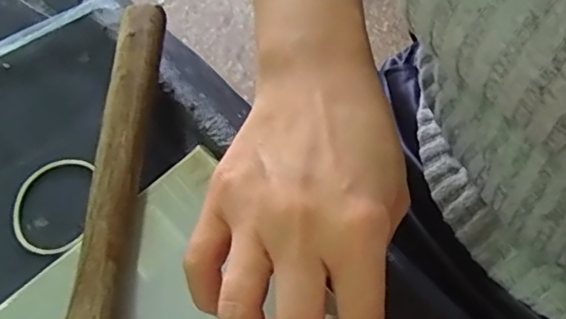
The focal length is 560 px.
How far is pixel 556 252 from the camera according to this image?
10.90 inches

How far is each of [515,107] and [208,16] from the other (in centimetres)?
114.0

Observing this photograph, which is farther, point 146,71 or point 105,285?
point 146,71

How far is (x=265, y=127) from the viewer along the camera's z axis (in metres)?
0.233

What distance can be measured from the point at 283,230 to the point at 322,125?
0.044 m

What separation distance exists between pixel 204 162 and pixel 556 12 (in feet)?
0.581

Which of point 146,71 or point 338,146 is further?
point 146,71

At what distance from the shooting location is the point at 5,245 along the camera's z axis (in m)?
0.304

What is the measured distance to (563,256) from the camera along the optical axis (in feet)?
0.905

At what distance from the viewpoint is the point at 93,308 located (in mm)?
247

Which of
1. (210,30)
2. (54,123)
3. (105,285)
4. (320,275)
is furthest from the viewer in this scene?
(210,30)

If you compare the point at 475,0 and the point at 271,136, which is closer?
the point at 475,0

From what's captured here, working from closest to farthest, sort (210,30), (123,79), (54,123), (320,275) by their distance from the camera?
(320,275) < (123,79) < (54,123) < (210,30)

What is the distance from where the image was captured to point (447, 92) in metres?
0.300

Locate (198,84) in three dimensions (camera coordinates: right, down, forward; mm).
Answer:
(-51, -46, 344)

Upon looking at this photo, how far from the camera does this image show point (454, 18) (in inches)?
7.86

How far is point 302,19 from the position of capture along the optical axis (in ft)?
0.796

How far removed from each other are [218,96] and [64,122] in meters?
0.090

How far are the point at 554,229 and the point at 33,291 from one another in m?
0.249

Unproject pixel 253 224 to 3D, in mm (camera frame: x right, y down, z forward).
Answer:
(-11, 25, 215)

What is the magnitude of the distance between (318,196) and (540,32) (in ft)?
0.308

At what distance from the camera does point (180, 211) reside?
276 mm

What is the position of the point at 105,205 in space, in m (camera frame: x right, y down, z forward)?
(-0.082, 0.021, 0.267)
